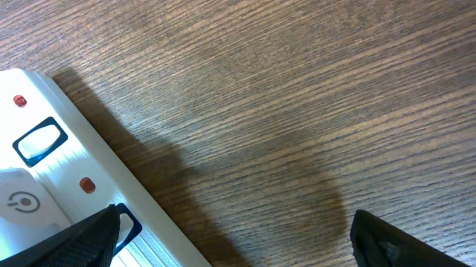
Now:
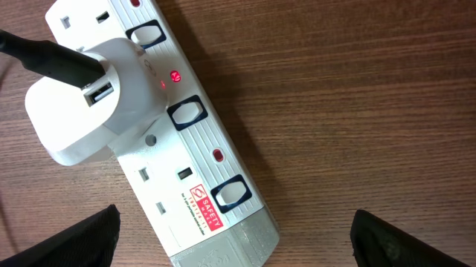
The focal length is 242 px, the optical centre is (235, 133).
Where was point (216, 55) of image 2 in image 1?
[140, 136]
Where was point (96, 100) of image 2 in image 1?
out of view
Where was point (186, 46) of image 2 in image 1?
[104, 134]
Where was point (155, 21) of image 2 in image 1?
[51, 118]
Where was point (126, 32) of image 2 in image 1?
[13, 145]
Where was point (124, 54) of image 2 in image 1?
out of view
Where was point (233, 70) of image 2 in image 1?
[164, 150]
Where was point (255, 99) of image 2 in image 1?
[201, 181]
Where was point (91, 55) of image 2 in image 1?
out of view
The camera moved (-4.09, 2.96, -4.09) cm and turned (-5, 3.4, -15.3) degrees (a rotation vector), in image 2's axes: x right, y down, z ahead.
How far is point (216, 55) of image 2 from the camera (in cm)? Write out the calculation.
In image 1: (140, 136)
Lens distortion: small
Without the rotation = (140, 136) rotated by (5, -3.4, 15.3) degrees = (128, 87)
Disparity in x = 128 − 216 = -88 px
Pixels from centre = 128 − 235 = -107 px
Depth = (focal length × move right − pixels from centre × move ahead) / disparity = (242 × (-4.09) − (-107) × (-4.09)) / (-88) = (-989.78 − 437.63) / (-88) = -1427.41 / (-88) = 16.2 cm
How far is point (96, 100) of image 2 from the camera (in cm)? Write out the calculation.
In image 1: out of view, so can't triangulate
Estimated depth ≈ 11.1 cm
